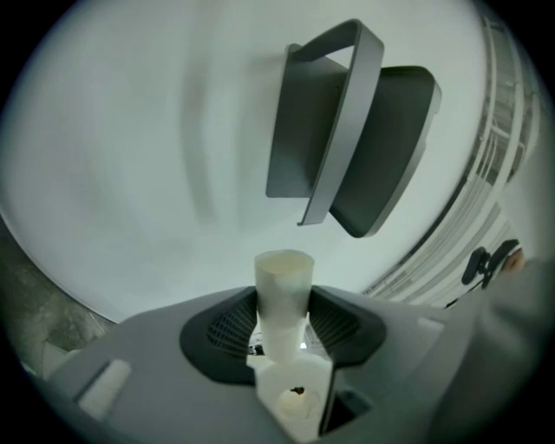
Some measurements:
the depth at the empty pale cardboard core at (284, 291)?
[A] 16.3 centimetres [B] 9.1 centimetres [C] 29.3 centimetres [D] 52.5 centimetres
B
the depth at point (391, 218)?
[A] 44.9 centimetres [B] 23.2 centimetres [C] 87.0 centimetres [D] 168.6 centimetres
B
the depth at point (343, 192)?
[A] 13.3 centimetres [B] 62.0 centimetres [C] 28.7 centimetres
A
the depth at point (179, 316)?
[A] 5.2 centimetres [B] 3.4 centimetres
A
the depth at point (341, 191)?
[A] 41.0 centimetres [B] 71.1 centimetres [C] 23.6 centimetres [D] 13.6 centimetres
D
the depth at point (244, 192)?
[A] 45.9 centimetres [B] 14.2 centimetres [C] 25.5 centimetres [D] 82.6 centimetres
B
